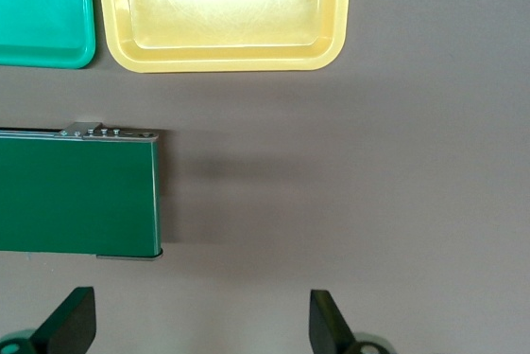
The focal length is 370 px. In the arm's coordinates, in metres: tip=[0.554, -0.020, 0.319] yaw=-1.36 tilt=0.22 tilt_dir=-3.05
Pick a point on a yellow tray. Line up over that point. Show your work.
Yellow tray: pixel (193, 3)
Spot straight below the gripper: (225, 129)
Offset right in the picture ~ -0.034 m
Offset up in the picture ~ 0.148 m
Picture right, in the arm's axes = (cos(yaw), sin(yaw)) = (cos(-1.36), sin(-1.36)) = (0.209, -0.978)
Picture up, in the arm's axes = (-sin(yaw), cos(yaw)) = (0.978, 0.209)
Move = offset right * picture right + offset up * picture up = -0.034 * (0.209, -0.978) + 0.148 * (0.978, 0.209) = (0.138, 0.064) m
Target = tip + move = (0.554, -0.020) + (0.138, 0.064) = (0.692, 0.044) m
Length of the move = sqrt(0.138**2 + 0.064**2) = 0.152 m
Lined up already (within 0.02 m)? 0.152 >= 0.02, so no
